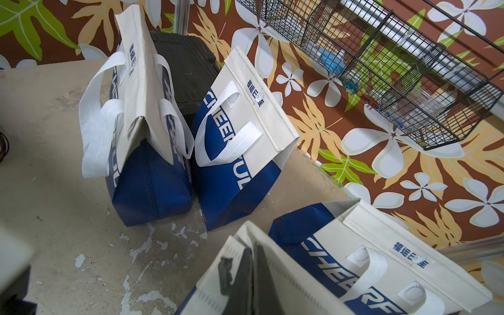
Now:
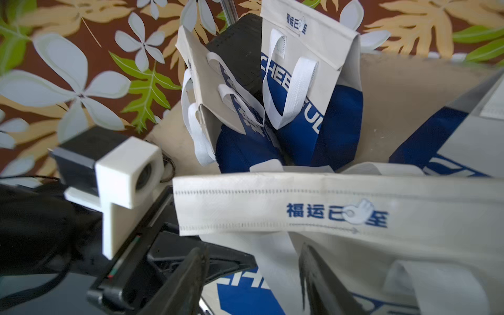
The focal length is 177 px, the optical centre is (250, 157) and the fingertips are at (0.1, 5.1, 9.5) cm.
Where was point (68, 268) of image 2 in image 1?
out of view
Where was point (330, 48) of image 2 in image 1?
[277, 132]
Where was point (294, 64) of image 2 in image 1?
[243, 124]
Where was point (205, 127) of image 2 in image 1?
[129, 139]
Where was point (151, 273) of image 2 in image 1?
out of view
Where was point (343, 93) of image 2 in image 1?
[270, 166]
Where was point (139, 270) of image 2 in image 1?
out of view
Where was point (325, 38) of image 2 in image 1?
[275, 122]
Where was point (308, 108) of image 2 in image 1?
[239, 164]
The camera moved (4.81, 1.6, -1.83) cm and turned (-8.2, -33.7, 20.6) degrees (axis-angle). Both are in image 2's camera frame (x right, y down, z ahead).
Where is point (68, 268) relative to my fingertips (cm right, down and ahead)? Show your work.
Match in image 1: out of view, so can't triangulate
Depth ≈ 16.1 cm
Right of the camera ≈ -16.6 cm
Down from the camera ≈ 9.5 cm
From the fingertips = (right, down, depth) - fingertips = (-16.6, 9.5, 16.1) - (0.1, 5.1, 9.5) = (-16.7, 4.4, 6.6) cm
Between the fingers? no
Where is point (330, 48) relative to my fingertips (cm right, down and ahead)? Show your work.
Match in image 1: (277, 132)
Lens distortion: small
Without the rotation = (277, 132) rotated by (8.2, 33.7, -20.6) degrees = (390, 58)
Parallax in x = 390 - 330 = 60 px
Pixels from centre = 390 - 250 = 140 px
Depth = (focal length · move right - pixels from centre · move ahead) / parallax = (177 · 4.81 - 140 · (-1.83)) / 60 = (851.37 - (-256.2)) / 60 = 1107.57 / 60 = 18.5 cm
Right of the camera ≈ 8.4 cm
Down from the camera ≈ -10.6 cm
From the fingertips = (right, down, depth) - fingertips = (8.4, -10.6, 18.5) - (0.1, 5.1, 9.5) = (8.3, -15.7, 9.0) cm
Between the fingers? no
